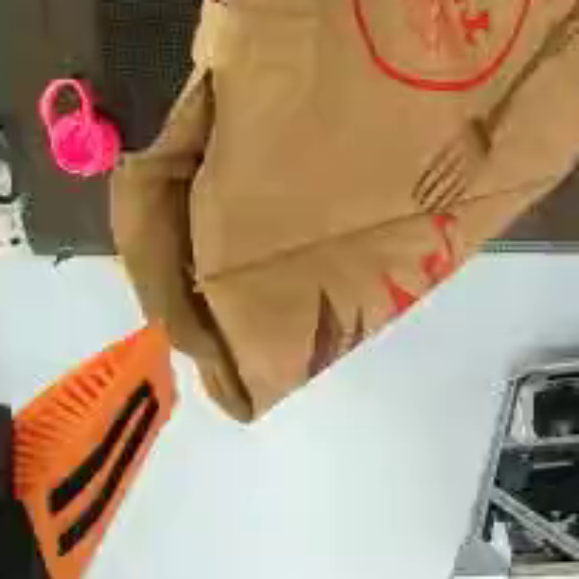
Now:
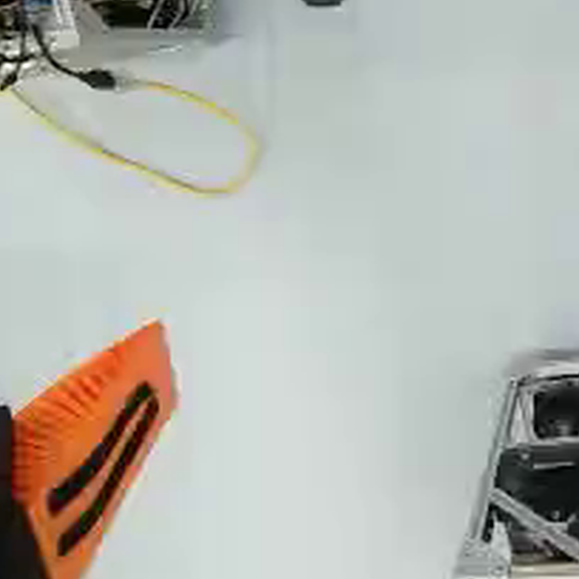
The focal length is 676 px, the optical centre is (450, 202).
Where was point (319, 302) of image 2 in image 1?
[351, 414]
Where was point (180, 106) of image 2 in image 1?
hidden
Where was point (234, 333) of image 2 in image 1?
[267, 441]
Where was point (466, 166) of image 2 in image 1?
[494, 291]
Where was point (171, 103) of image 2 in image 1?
hidden
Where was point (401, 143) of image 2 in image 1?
hidden
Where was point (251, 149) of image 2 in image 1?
hidden
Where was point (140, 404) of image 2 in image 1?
on the gripper
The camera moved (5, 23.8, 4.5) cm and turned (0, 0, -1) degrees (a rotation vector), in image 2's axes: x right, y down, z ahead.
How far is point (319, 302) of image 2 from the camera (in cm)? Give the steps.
Same point in image 1: (351, 414)
Lens distortion: small
Corrected for the turn = (351, 414) rotated by (0, 0, 1) degrees = (347, 412)
Parallax in y = 412 − 302 = 110 px
Pixels from centre = 412 − 202 = 210 px
Depth = (focal length × move down − pixels from centre × move ahead) ÷ parallax = (676 × 23.8 − 210 × 4.5) ÷ 110 = (16088.8 − 945) ÷ 110 = 15143.8 ÷ 110 = 137.7 cm
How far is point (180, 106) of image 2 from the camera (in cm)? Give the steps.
Same point in image 1: hidden, so can't triangulate
Depth by eye ≈ 134.3 cm
